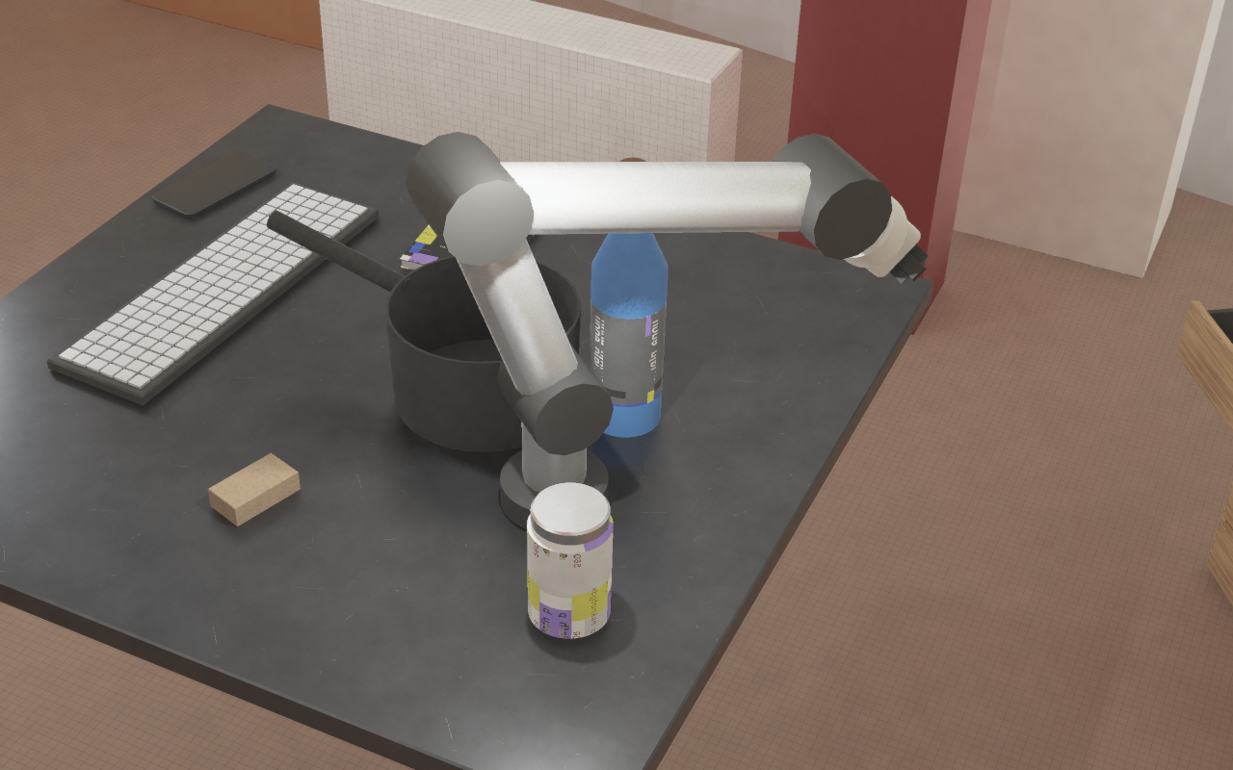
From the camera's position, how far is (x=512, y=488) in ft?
5.406

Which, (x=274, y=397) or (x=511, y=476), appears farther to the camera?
(x=274, y=397)

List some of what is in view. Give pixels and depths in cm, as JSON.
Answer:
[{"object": "jar", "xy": [569, 560], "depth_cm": 147.3}, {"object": "bottle", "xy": [629, 328], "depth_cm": 168.6}]

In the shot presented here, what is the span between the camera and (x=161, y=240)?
6.713ft

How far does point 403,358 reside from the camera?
1717 millimetres

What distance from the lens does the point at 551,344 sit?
1531mm

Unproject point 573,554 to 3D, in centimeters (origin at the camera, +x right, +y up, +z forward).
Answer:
(-3.7, -14.6, 146.9)

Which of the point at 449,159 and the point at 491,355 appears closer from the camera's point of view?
the point at 449,159

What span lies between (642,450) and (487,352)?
23.2 cm

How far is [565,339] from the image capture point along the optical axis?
1.556 meters

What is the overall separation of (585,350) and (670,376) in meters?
0.104

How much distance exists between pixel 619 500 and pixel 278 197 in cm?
67.7

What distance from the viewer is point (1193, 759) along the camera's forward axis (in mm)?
2463

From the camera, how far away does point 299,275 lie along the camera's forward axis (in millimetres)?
1978

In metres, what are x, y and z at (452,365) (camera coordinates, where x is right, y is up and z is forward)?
(-0.161, 0.019, 1.679)

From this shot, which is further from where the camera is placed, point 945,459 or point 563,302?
point 945,459

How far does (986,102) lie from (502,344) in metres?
2.117

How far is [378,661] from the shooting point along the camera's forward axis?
4.956 feet
